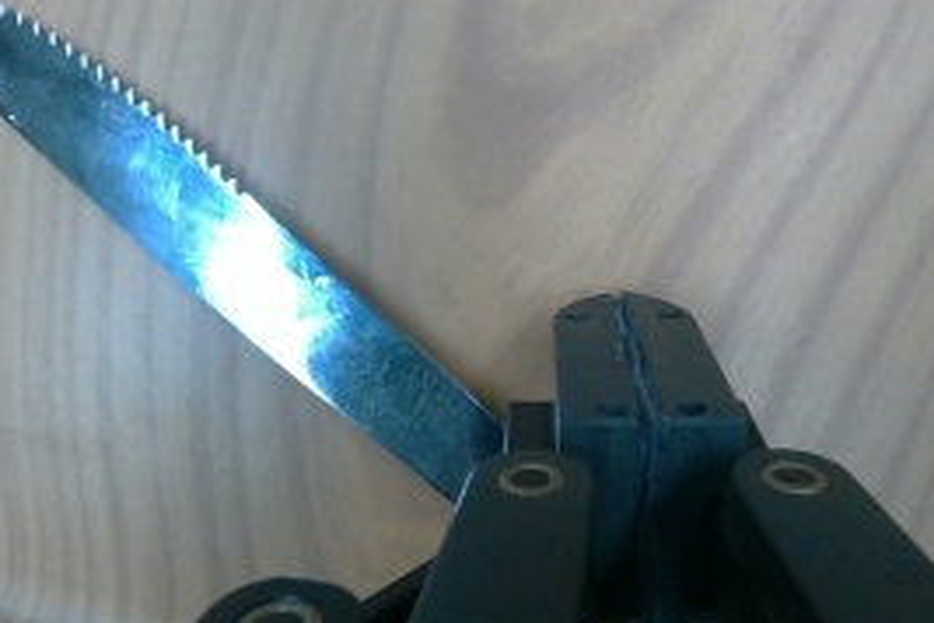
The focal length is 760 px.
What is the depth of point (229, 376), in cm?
10.9
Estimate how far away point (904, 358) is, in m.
0.110
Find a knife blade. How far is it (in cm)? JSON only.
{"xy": [152, 180], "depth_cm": 10.4}
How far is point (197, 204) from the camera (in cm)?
10.4
